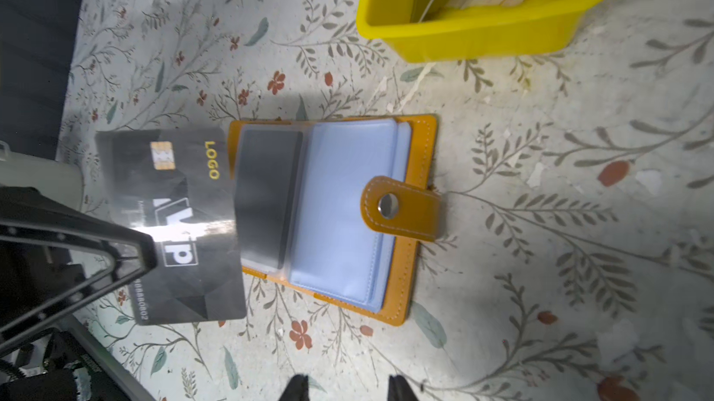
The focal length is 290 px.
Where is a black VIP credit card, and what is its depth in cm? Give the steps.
Location: (168, 183)
Edges: (161, 130), (180, 322)
Size in the image = √((180 − 161)² + (322 − 130)²) = 193 px
Real size ≈ 8.5 cm
Depth = focal length × real size ÷ size in the image = 290 × 8.5 ÷ 193 = 12.8 cm
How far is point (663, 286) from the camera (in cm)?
10.6
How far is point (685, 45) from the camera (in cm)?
10.8
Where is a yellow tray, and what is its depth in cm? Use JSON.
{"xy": [465, 28], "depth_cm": 11.0}
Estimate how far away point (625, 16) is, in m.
0.117
